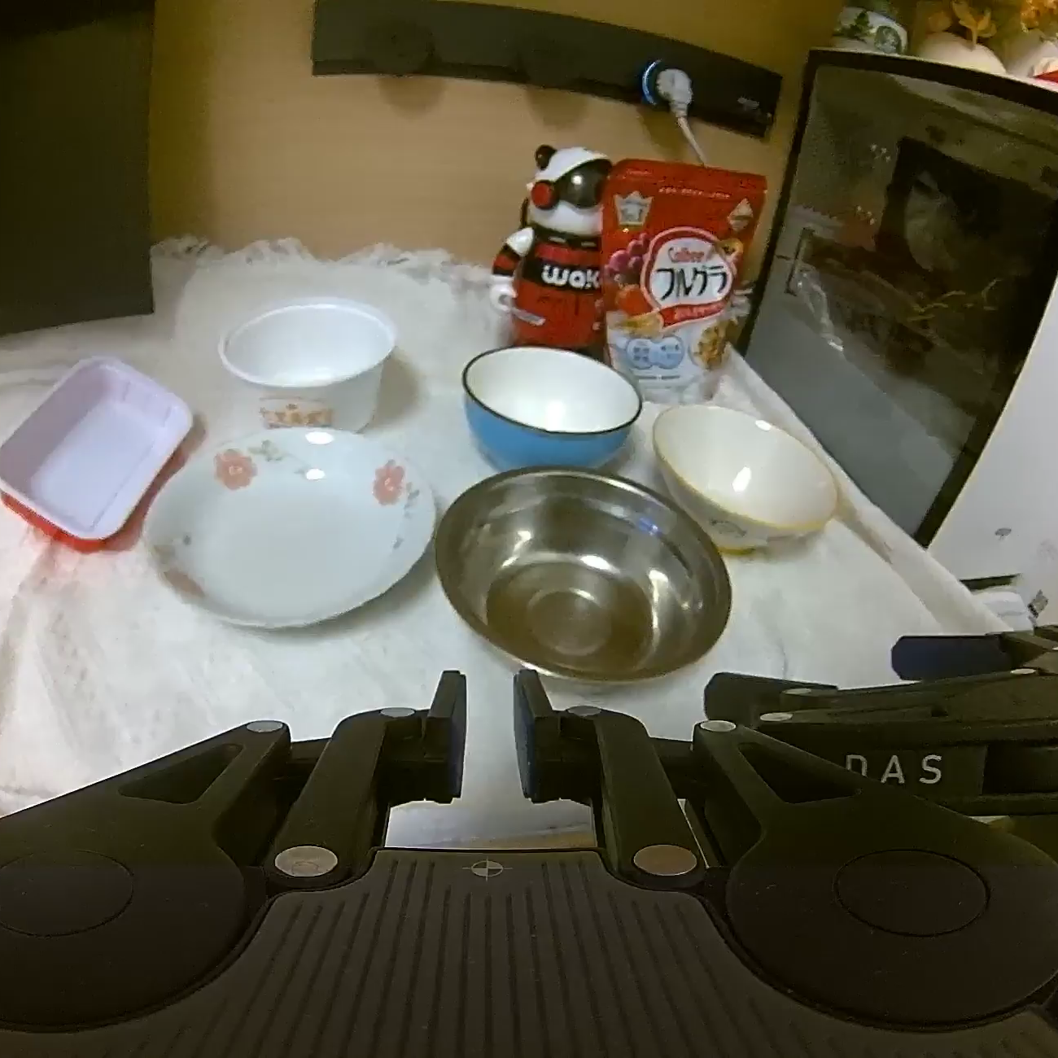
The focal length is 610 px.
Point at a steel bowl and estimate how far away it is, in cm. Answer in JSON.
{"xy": [584, 574], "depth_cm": 40.4}
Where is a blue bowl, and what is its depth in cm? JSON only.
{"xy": [539, 405], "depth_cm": 52.3}
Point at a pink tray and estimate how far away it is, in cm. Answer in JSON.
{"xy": [100, 439], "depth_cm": 43.1}
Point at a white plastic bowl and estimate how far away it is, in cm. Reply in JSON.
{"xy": [312, 354], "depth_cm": 54.4}
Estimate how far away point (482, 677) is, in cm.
34.0
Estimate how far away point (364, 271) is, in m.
0.603
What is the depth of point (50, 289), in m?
0.450
